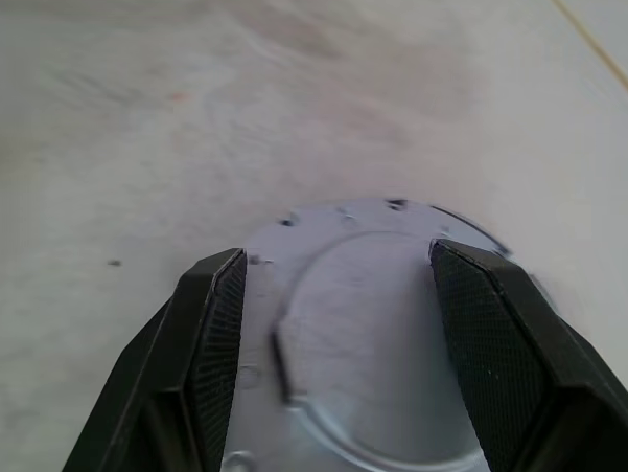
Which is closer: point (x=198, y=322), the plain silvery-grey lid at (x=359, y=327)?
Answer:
point (x=198, y=322)
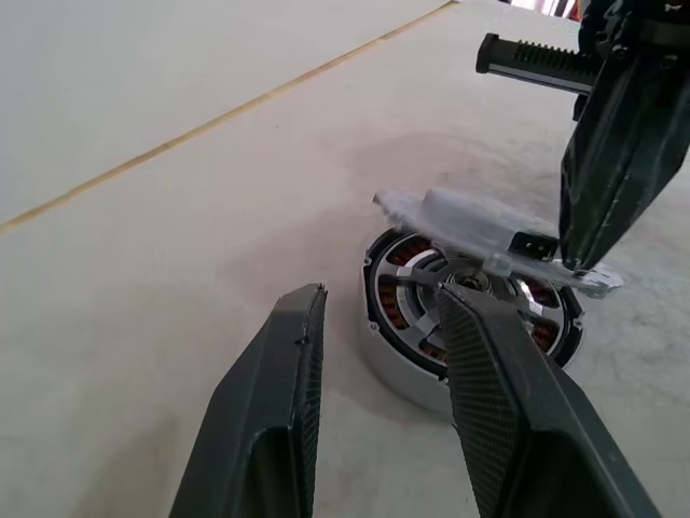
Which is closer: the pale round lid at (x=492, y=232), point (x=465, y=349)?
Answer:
point (x=465, y=349)
